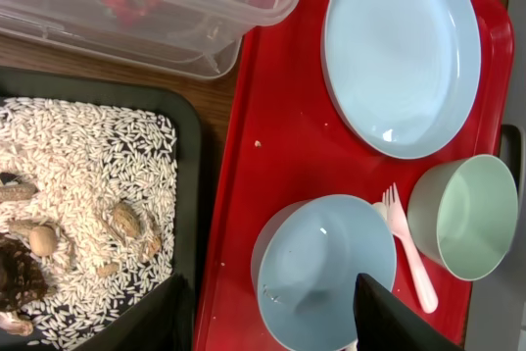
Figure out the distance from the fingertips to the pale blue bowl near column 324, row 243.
About 18.6 cm
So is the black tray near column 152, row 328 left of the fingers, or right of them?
Left
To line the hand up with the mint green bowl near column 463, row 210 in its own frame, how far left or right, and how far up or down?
20.9 cm right, 11.2 cm down
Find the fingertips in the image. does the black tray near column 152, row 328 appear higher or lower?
Lower
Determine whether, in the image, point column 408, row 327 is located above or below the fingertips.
Below
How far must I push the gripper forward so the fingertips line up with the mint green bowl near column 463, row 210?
About 22.5 cm
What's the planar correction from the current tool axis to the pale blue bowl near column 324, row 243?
4.4 cm right, 10.0 cm down
